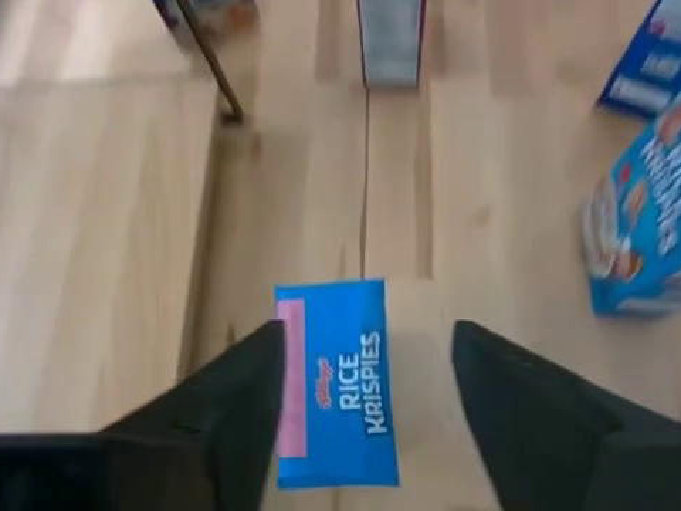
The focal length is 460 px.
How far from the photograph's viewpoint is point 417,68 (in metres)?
0.321

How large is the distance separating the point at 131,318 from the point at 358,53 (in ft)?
0.832

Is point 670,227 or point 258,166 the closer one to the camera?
point 670,227

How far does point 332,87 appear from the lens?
0.348 meters

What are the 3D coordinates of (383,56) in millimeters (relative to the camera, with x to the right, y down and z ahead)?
(29, -135, 311)

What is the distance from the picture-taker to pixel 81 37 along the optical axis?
1.286 ft

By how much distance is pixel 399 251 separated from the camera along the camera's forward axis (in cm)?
30.0

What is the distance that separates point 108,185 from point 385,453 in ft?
0.784

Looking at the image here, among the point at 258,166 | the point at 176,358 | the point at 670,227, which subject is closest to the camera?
the point at 670,227

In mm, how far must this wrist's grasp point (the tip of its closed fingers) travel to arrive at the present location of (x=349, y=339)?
52

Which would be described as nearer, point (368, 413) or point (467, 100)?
point (368, 413)

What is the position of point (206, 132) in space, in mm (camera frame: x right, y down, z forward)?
(-86, -79, 292)

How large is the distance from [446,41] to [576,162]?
13.3cm

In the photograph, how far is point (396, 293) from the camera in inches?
11.47

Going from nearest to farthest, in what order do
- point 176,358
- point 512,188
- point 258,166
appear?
point 176,358, point 512,188, point 258,166

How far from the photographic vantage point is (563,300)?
27.9 cm

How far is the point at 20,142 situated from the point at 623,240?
376 millimetres

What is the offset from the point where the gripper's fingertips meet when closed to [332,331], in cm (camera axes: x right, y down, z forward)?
(-1.0, 0.7, 5.2)

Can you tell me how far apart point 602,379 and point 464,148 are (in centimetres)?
16.8

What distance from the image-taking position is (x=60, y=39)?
1.293 ft

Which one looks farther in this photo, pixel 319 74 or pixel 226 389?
pixel 319 74

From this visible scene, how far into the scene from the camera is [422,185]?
12.36 inches

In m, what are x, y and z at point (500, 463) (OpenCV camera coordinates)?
(0.029, 0.038, 0.083)

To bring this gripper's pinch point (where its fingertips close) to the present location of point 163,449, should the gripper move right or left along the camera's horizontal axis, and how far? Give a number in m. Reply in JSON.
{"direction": "left", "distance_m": 0.025}

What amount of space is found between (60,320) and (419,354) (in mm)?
212

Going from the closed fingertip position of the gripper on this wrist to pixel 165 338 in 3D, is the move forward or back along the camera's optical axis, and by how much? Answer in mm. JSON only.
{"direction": "forward", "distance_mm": 141}

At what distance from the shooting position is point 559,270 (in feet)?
0.937
